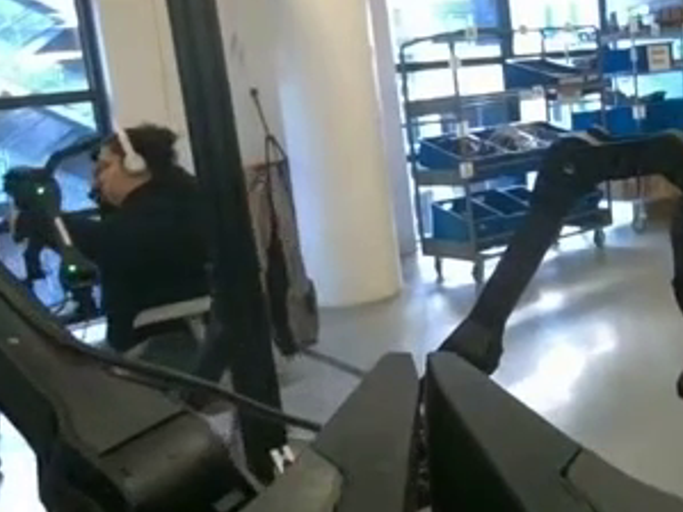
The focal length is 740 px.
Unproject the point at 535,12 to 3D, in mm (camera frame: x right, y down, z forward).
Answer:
(1453, -1820, 5463)

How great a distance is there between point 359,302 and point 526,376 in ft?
5.526

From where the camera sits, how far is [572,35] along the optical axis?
5429 mm

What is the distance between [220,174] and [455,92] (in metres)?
4.781

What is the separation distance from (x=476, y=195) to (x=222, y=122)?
4.445m

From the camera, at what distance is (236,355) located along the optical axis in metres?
0.698

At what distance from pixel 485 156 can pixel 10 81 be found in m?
3.055

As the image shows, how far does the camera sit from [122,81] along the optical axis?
15.127 ft

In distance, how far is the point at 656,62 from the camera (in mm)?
5262

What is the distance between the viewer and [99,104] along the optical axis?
4625 millimetres

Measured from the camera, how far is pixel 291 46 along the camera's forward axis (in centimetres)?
473.6

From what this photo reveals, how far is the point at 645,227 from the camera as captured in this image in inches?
220.38

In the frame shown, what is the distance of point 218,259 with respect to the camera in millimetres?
680

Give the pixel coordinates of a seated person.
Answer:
(156, 238)

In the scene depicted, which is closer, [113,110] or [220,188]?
[220,188]

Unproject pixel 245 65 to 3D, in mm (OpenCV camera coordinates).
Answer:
(-648, -1294, 5019)

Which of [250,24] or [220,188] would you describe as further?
[250,24]

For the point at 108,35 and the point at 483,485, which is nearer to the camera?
the point at 483,485
